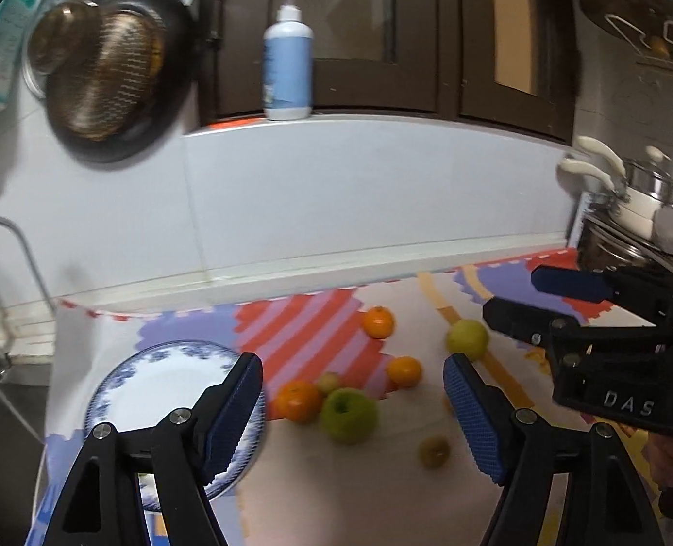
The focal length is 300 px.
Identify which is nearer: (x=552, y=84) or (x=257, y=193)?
(x=257, y=193)

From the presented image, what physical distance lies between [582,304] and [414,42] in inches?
20.52

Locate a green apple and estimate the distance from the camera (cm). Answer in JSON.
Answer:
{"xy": [349, 414], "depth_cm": 22.3}

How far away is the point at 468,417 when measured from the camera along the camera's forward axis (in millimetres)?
81

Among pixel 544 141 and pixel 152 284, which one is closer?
pixel 152 284

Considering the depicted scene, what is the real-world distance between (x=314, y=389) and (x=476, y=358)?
0.185 m

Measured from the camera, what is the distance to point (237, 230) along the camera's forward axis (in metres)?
0.376

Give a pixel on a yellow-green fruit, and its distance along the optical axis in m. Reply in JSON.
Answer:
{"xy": [466, 338], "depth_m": 0.299}

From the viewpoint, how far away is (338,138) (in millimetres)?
346

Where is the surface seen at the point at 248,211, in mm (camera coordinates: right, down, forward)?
(-113, -79, 367)

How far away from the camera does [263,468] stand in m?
0.213

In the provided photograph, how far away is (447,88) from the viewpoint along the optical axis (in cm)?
39.5

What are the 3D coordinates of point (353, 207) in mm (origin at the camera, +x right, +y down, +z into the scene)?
(22, -89, 399)

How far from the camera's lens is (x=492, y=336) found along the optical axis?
0.349m

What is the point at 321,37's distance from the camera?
13.24 inches

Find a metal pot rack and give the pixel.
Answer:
(633, 239)

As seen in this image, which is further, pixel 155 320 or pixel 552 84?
pixel 552 84

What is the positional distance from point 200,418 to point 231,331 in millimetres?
316

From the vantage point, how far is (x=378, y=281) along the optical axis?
0.448 m

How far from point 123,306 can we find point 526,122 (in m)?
0.784
